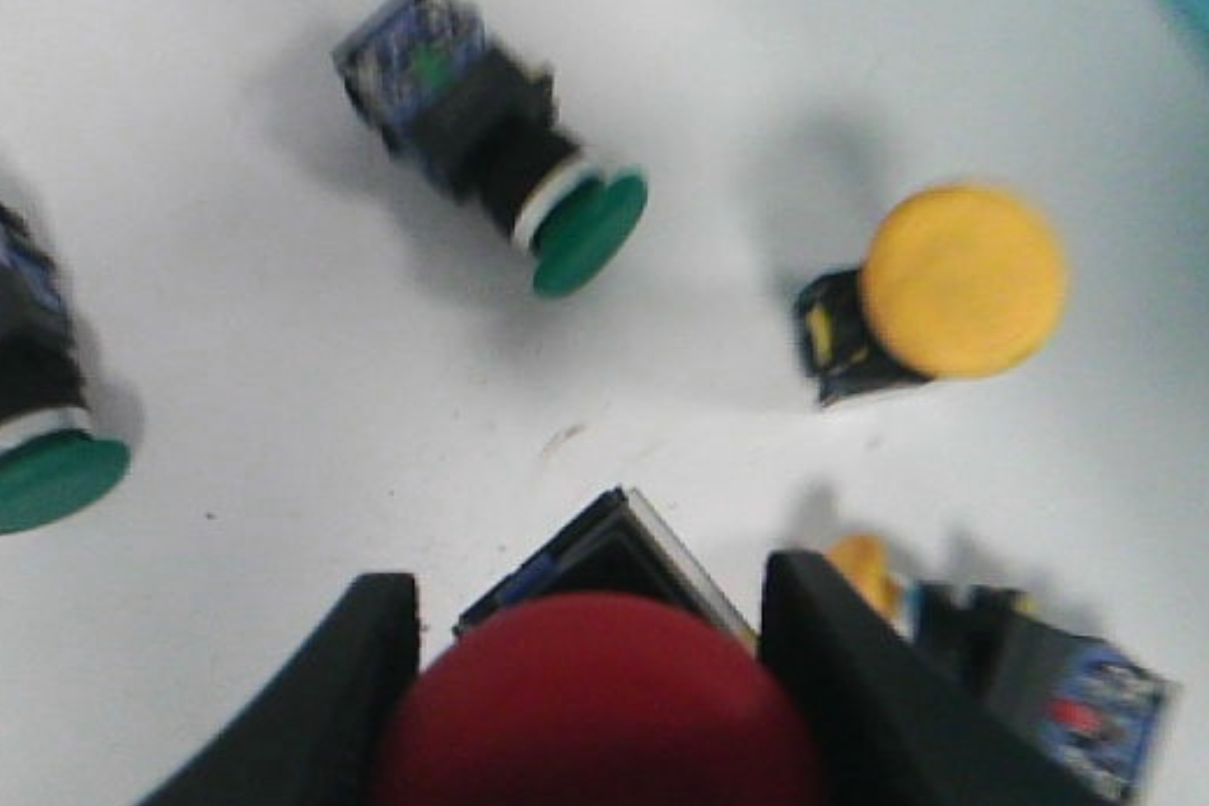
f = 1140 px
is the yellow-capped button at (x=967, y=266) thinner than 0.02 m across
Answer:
No
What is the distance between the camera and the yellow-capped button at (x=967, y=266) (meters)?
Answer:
Approximately 0.22 m
